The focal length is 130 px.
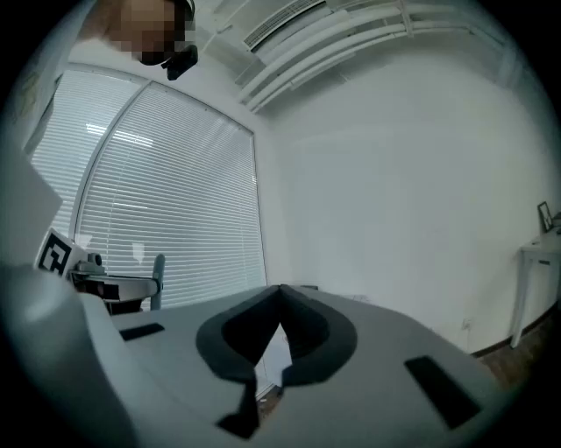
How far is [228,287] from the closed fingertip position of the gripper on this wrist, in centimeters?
75.7

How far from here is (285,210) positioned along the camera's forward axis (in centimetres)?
122.9

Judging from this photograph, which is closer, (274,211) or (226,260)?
(226,260)

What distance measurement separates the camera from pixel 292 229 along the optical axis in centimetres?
115.8

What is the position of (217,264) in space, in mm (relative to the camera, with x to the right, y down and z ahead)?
(-368, 246, 703)

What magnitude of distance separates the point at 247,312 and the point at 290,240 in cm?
110.0

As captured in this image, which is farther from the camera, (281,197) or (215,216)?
(281,197)

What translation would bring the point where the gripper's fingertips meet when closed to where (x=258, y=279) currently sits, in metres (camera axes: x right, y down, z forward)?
(-0.157, 0.350, 0.773)

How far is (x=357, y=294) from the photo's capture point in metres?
0.767

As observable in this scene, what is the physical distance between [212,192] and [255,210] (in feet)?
1.145

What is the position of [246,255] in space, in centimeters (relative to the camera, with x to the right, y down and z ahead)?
(-23.5, 22.8, 86.5)

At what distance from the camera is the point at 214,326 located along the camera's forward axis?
0.161 ft

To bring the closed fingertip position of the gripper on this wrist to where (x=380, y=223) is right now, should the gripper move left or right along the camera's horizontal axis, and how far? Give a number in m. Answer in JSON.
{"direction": "right", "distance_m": 0.637}

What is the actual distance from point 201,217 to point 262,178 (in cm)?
64.3

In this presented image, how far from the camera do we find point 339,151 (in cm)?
92.9

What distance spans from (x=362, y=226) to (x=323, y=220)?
28.4cm

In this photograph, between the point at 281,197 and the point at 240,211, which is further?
the point at 281,197

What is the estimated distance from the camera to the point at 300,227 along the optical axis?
3.641 feet

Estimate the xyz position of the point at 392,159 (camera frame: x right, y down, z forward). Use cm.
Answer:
(73.9, -42.0, 68.3)

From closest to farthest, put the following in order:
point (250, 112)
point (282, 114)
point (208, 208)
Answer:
point (208, 208), point (250, 112), point (282, 114)

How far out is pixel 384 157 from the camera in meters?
0.718

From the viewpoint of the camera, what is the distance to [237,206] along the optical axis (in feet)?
2.962

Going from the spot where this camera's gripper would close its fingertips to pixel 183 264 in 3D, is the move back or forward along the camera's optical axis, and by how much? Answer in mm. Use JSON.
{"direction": "forward", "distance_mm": 455}

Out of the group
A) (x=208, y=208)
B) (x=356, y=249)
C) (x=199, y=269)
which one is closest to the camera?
(x=199, y=269)

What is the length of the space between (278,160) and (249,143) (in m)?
0.355

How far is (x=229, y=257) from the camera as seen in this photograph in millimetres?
767

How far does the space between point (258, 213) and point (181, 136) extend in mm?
778
